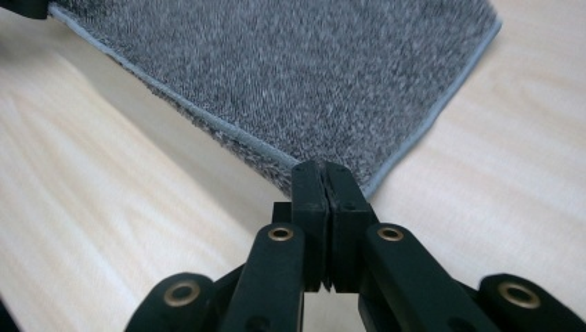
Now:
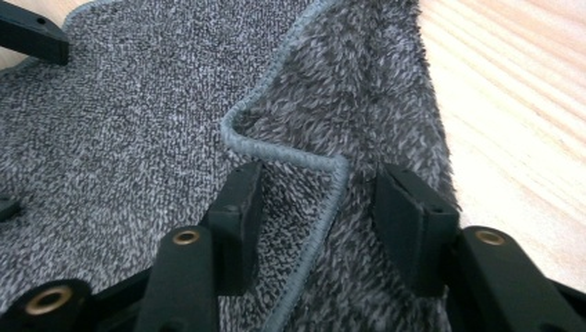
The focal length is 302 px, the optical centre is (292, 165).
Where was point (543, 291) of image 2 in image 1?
on the gripper
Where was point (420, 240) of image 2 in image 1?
on the gripper
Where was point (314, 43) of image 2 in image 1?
out of view
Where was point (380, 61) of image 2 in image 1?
out of view
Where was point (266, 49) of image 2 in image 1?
out of view
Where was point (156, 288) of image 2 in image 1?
on the gripper
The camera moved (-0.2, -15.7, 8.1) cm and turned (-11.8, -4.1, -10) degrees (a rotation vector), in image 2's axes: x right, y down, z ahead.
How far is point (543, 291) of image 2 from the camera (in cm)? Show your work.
Same point in image 1: it moves with the camera, so can't triangulate
Depth: about 5.1 cm
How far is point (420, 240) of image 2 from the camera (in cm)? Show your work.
Same point in image 1: it moves with the camera, so can't triangulate
Depth: about 6.8 cm
